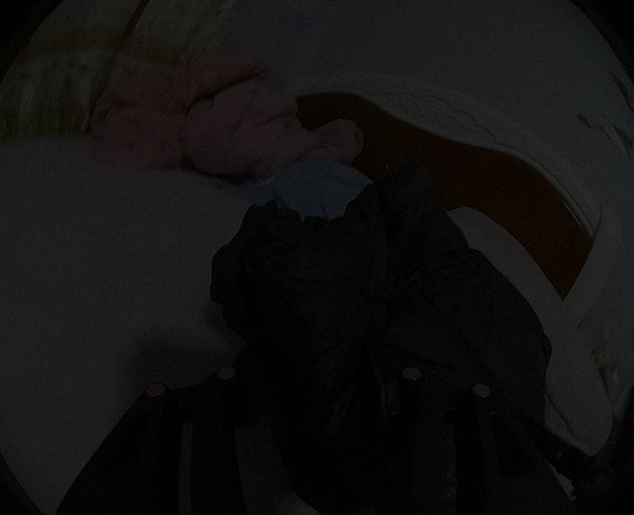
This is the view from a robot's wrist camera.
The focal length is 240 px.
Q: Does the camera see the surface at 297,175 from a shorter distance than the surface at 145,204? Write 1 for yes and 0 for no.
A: 0
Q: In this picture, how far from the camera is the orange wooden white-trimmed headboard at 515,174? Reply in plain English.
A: 47.1 centimeters or so.
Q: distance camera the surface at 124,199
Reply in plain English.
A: I'd estimate 30.3 centimeters.
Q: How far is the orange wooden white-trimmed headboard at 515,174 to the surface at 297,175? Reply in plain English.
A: Close to 60.1 centimeters.
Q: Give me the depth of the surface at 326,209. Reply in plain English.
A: That's 44.7 centimeters.
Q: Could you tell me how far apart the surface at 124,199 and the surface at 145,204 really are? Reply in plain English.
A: Roughly 4.3 centimeters in a straight line.
